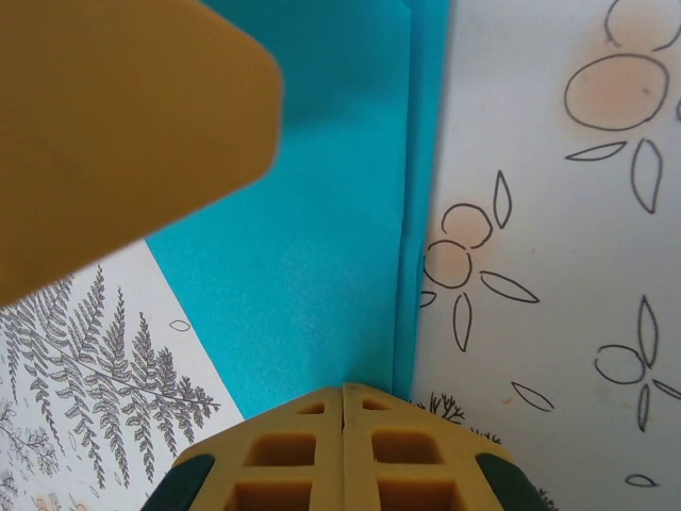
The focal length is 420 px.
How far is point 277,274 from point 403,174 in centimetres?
3.8

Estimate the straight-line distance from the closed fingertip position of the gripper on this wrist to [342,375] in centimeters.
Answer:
0.7

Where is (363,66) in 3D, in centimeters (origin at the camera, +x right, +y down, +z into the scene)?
(0.4, -3.5, 7.8)

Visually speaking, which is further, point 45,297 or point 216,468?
point 45,297

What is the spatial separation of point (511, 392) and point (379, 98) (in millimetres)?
59

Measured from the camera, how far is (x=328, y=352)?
0.311 ft

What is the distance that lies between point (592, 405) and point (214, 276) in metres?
0.088

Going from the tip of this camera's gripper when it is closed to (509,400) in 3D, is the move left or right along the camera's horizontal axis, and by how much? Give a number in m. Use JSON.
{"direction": "right", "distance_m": 0.030}

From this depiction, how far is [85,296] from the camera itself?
0.150m

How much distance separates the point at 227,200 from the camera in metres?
0.103

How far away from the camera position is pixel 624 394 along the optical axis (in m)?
0.066

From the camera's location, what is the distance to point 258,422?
0.074 m

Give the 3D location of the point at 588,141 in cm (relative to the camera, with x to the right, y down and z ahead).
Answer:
(3.8, -1.7, 6.4)

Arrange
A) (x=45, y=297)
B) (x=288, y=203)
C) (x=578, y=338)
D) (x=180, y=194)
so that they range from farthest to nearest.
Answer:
(x=45, y=297) → (x=288, y=203) → (x=578, y=338) → (x=180, y=194)

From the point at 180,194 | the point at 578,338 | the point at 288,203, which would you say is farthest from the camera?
the point at 288,203

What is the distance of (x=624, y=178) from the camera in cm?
6.2

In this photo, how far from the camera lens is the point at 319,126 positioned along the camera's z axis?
0.279ft

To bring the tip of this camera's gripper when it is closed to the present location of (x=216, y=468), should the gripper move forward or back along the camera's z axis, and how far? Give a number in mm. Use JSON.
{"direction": "back", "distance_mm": 33}

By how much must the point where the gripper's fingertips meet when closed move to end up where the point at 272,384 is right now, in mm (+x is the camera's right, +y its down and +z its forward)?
(-18, -1, 12)

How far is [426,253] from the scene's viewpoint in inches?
3.17

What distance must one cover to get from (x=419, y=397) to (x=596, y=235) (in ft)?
0.148

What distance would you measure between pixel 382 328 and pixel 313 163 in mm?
37

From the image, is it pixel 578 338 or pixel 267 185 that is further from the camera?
pixel 267 185

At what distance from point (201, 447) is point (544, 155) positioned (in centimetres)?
7.2

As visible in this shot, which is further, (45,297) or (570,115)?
(45,297)

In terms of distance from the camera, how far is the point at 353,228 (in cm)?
8.6

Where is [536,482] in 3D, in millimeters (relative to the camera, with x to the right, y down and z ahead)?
(36, 42, 76)
